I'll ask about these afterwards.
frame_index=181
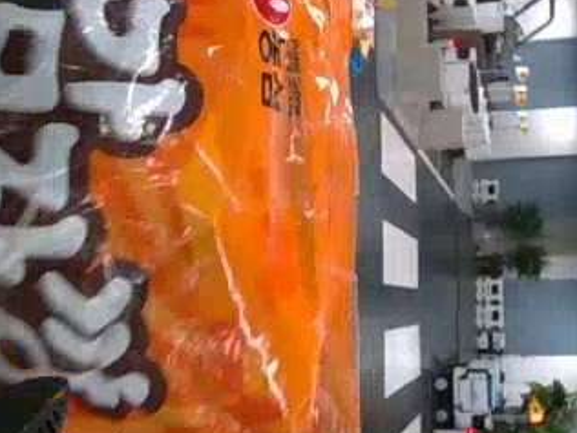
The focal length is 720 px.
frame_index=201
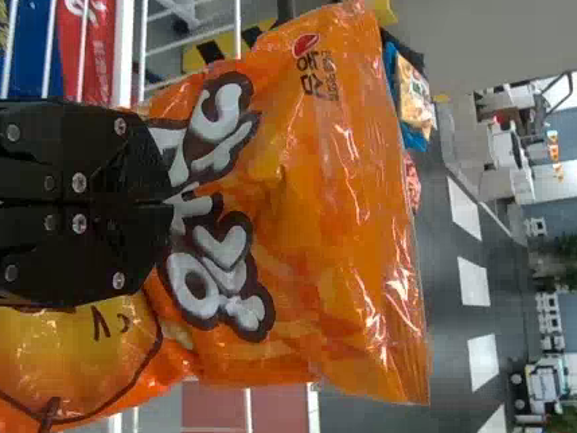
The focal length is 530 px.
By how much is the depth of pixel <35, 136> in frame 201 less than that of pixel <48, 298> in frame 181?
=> 2.6 inches.
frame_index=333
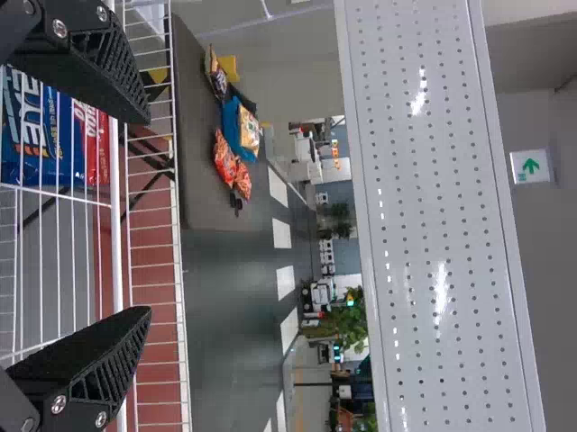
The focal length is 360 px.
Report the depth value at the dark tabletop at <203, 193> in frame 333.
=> 52.4 inches.
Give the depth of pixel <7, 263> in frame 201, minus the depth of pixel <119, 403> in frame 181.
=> -2.9 inches.
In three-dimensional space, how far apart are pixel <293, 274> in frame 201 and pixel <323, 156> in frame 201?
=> 1.7 inches.
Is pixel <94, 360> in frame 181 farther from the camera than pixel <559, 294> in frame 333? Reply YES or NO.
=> NO.
